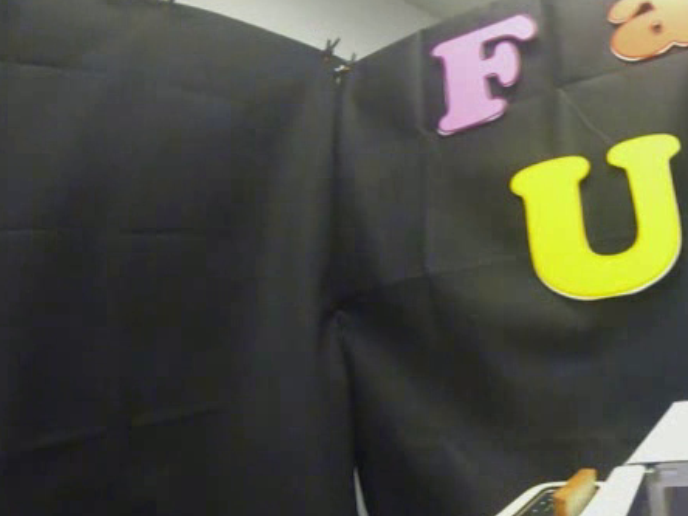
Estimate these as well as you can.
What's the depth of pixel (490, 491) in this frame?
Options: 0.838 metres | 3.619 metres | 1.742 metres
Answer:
0.838 metres
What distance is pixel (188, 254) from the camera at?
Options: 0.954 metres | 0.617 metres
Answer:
0.954 metres
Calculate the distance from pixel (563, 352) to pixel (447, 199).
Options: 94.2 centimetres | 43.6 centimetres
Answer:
43.6 centimetres
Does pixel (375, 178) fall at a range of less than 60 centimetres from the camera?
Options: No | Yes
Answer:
No
